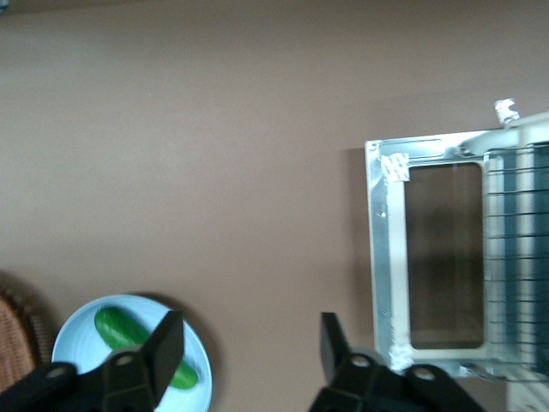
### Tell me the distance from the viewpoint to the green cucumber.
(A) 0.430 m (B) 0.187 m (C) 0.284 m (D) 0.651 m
(A) 0.430 m

